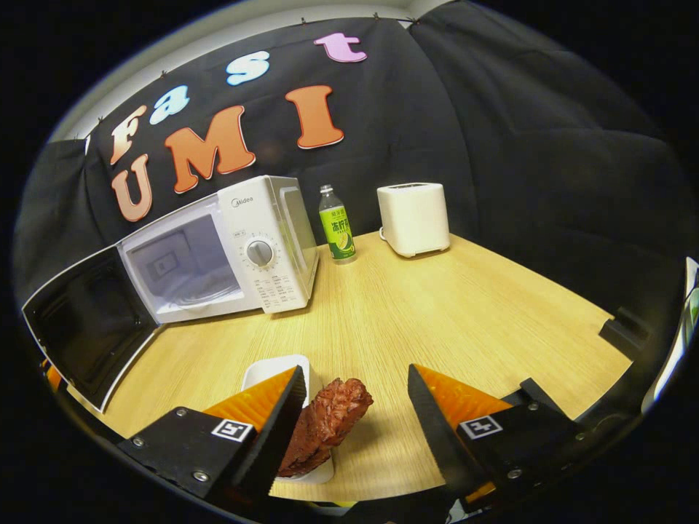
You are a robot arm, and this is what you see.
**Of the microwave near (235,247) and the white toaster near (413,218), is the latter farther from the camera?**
Yep.

